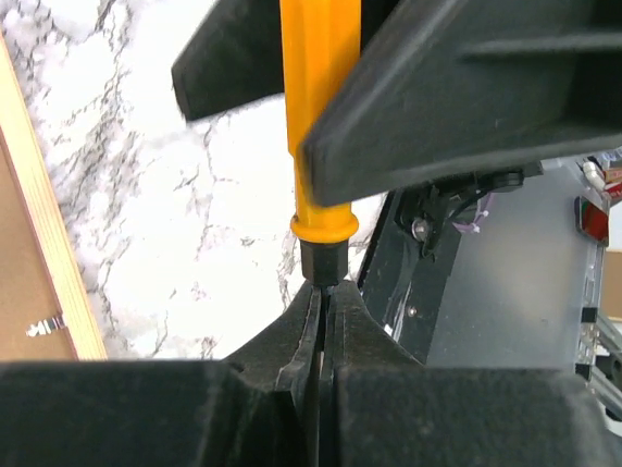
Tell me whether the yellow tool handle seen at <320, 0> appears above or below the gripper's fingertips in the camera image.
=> Above
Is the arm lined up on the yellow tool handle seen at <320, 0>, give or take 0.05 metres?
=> No
